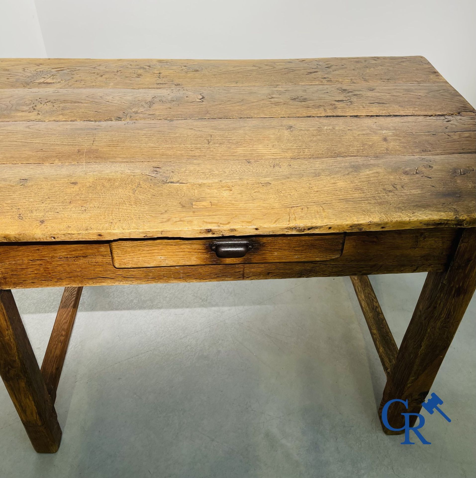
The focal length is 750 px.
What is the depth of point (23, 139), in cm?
182.0
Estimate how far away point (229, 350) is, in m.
2.33
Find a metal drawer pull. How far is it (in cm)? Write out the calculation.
Location: (231, 248)
Opposite edges: (211, 248), (252, 247)
Size in pixels = √((252 - 211)² + (248 - 247)²) = 41 px
True size ≈ 9.0 cm
Depth = focal length × true size / size in pixels = 750 × 9.0 / 41 = 164.6 cm
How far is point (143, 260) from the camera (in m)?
1.66
